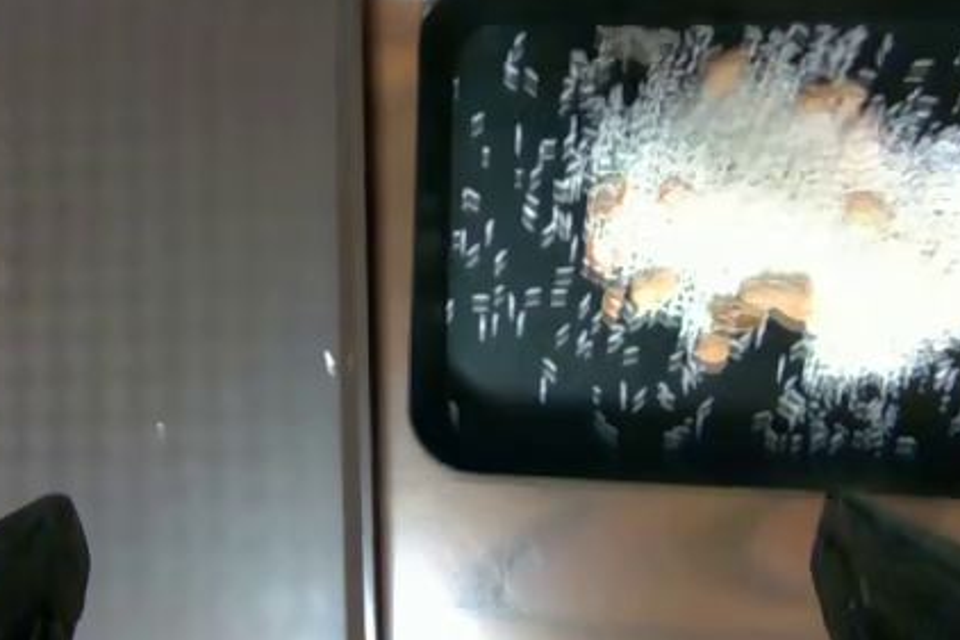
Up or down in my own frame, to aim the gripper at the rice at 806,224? The gripper should go down.
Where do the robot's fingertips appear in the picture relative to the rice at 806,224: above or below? The robot's fingertips appear below the rice at 806,224 in the picture.
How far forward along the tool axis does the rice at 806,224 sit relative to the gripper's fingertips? 20.3 centimeters in the pointing direction.
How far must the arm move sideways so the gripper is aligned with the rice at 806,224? Estimate: 14.5 centimeters to the right.
